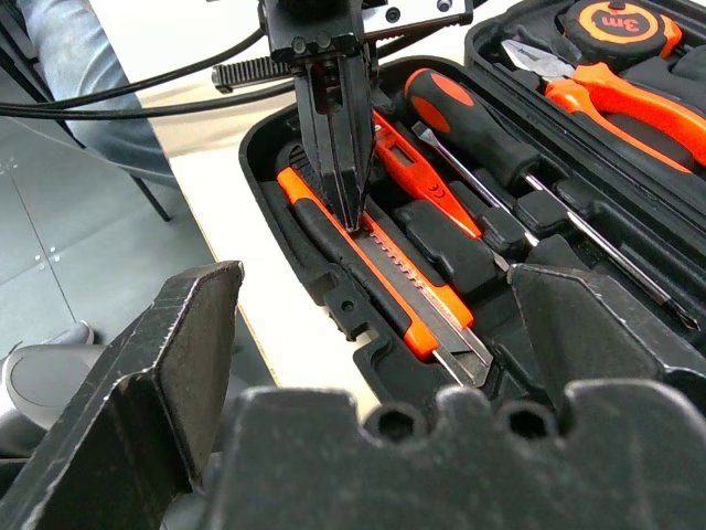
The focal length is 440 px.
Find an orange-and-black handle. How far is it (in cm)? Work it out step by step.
Position in the image: (455, 113)
Edges: (451, 144), (485, 107)
Apparent size = sqrt((485 - 451)^2 + (144 - 107)^2) = 50 px
True size ≈ 2.5 cm
Distance = focal length * true size / apparent size = 440 * 2.5 / 50 = 22.0 cm
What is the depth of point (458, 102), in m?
0.23
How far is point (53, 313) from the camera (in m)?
1.07
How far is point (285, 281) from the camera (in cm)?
21.0
